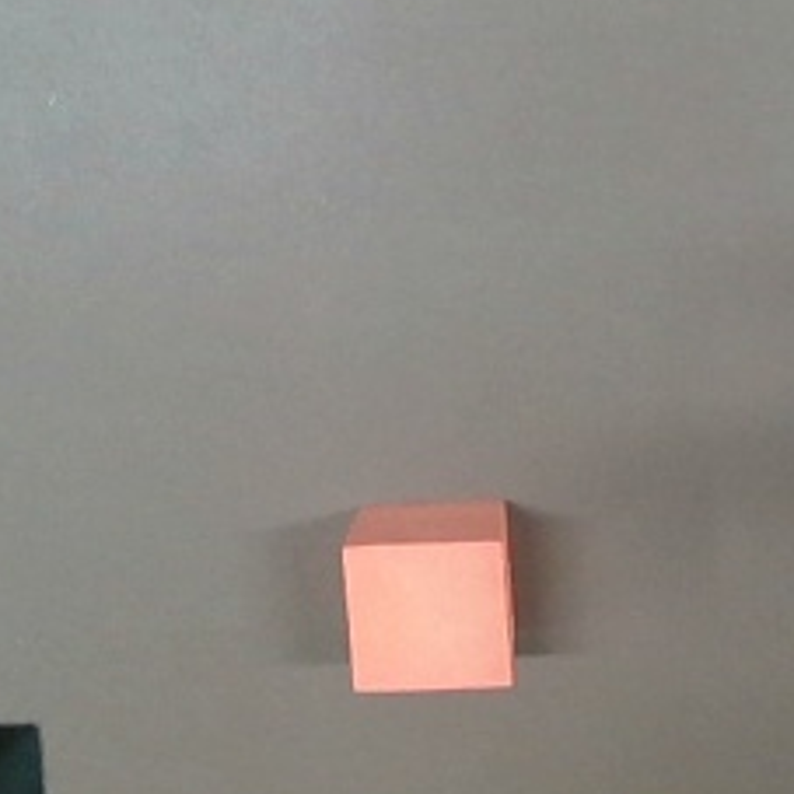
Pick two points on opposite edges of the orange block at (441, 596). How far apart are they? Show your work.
Real size ~ 6.2 cm
Edge pixels: (348, 600), (509, 594)
Size in the image = sqrt((509 - 348)**2 + (600 - 594)**2) = 161 px
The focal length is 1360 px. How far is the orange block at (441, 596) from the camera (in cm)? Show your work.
Depth = focal length * real size / size in the image = 1360 * 6.2 / 161 = 52.4 cm
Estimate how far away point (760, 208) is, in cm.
56.8
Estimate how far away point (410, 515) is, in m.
0.56
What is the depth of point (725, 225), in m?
0.57
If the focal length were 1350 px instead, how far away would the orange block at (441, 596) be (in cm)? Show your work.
Depth = focal length * real size / size in the image = 1350 * 6.2 / 161 = 52.0 cm
